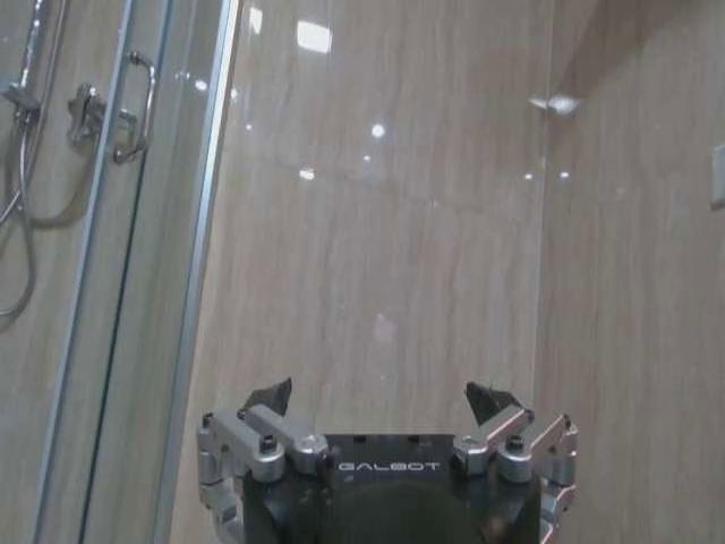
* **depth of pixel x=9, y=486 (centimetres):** 85.3
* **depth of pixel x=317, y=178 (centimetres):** 105.1
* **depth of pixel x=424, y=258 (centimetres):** 114.0
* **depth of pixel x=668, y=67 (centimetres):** 85.4
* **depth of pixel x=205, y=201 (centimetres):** 91.9
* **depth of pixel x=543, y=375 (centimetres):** 115.0
